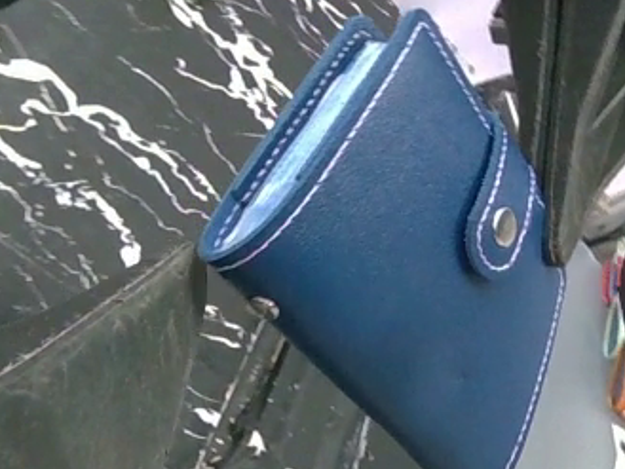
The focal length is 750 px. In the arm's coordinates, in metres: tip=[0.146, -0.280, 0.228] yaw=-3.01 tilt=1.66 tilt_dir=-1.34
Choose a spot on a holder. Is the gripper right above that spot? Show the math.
Holder: pixel (378, 280)
Where the gripper would land: (389, 275)
Error right in the picture ≈ -0.001 m
Error up in the picture ≈ -0.001 m
Picture right, in the arm's axes = (cos(yaw), sin(yaw)) = (cos(-3.01), sin(-3.01)) = (-0.991, -0.131)
Picture up, in the arm's axes = (-sin(yaw), cos(yaw)) = (0.131, -0.991)
Move = error right * picture right + error up * picture up = -0.001 * (-0.991, -0.131) + (-0.001) * (0.131, -0.991) = (0.001, 0.001) m
New position = tip + move = (0.146, -0.280) + (0.001, 0.001) = (0.147, -0.279) m
Distance to move = sqrt(0.001^2 + 0.001^2) = 0.001 m
Lined up (within 0.02 m)? 0.001 < 0.02, so yes
